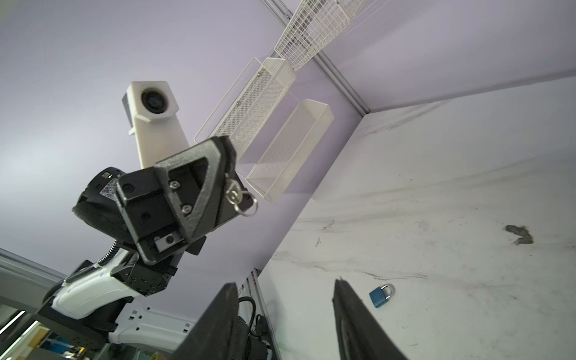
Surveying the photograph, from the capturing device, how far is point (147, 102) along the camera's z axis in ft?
0.60

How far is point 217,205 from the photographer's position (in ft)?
0.50

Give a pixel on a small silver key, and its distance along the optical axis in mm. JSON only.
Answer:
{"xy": [233, 194], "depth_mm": 143}

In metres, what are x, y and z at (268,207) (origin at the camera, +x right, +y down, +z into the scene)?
(-0.075, 0.095, 0.765)

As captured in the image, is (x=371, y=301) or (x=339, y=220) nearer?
(x=371, y=301)

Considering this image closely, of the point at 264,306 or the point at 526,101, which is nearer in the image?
the point at 526,101

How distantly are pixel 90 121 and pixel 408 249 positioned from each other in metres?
0.83

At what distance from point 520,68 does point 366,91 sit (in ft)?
1.29

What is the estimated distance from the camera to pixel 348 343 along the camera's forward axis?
0.08m

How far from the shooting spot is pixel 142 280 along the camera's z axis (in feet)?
0.85

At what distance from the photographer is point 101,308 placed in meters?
0.37

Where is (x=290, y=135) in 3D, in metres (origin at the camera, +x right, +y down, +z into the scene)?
(0.008, -0.148, 0.717)

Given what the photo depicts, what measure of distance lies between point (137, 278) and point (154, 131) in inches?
7.42

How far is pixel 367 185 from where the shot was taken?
0.57 m

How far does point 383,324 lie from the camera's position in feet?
1.15

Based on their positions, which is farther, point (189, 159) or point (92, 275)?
point (92, 275)

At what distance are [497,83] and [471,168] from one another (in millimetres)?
215

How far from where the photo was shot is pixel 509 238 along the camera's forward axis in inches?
11.53
